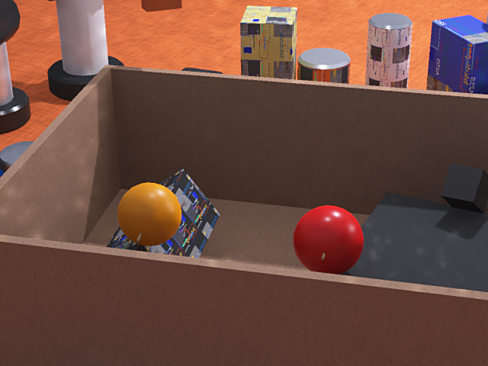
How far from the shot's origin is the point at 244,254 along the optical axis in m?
1.11

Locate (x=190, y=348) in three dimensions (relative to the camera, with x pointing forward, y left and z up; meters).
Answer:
(0.840, 0.047, -0.144)

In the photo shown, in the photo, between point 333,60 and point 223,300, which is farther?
point 333,60

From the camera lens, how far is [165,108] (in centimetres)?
118.0

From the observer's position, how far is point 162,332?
83.8cm

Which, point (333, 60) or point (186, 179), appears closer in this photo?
point (186, 179)

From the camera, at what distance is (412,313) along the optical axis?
2.526 ft

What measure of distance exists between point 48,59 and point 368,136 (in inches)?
28.70

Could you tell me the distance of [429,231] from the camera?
1031 millimetres

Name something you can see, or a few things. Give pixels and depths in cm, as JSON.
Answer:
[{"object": "cube", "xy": [466, 188], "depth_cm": 103.3}]

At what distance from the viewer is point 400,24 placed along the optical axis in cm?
143.4

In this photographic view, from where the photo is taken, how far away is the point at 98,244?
1135mm

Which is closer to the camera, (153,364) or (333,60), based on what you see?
(153,364)

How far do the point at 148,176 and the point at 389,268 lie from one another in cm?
38.6

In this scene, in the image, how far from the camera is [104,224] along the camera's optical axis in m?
1.17

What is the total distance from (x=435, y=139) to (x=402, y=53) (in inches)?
14.31

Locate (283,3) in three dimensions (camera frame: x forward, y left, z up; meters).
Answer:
(1.905, -0.077, 0.354)

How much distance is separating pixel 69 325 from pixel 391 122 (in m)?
0.46
